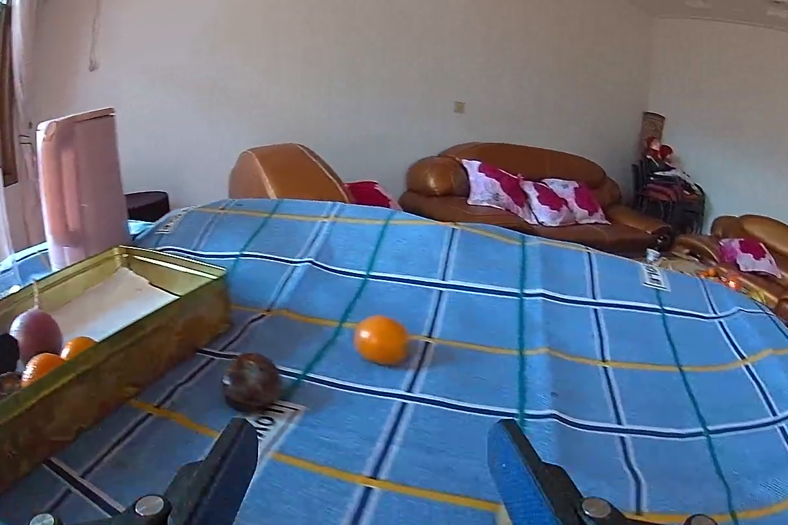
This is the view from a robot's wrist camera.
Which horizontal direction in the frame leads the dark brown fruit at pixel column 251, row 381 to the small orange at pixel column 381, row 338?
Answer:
right
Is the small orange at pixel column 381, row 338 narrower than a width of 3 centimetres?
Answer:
No
